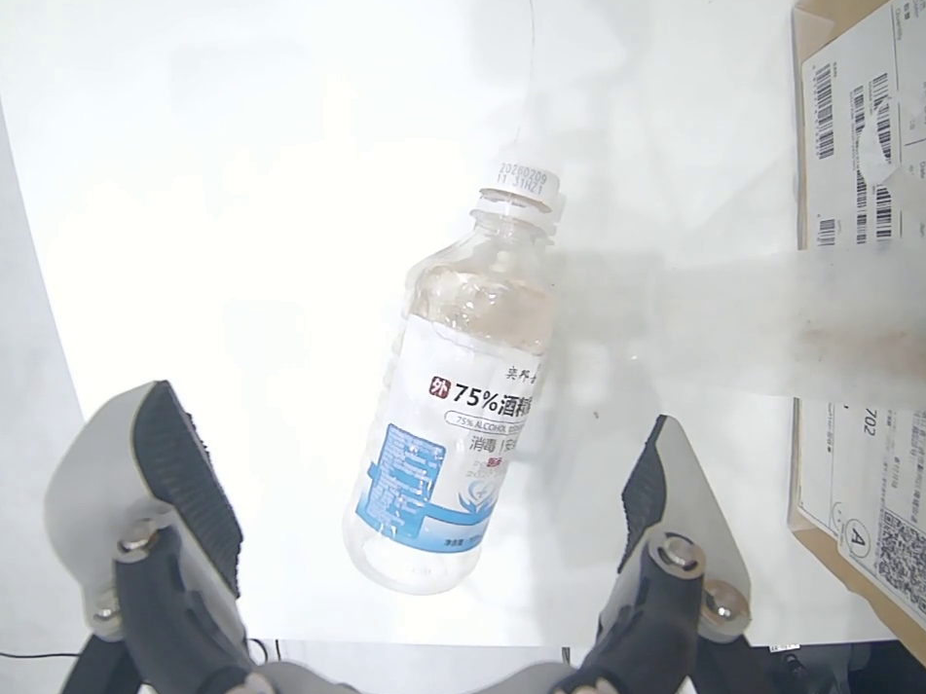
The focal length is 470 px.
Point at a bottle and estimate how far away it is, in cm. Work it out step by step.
Pixel: (463, 373)
Endpoints: (405, 591), (518, 163)
Size in pixels = √((518 - 405)² + (591 - 163)²) = 443 px
Real size ≈ 17.3 cm
Distance from the camera = focal length × real size / size in pixels = 470 × 17.3 / 443 = 18.4 cm
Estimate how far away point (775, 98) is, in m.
0.182
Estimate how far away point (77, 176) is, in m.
0.240
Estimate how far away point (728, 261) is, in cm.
20.1
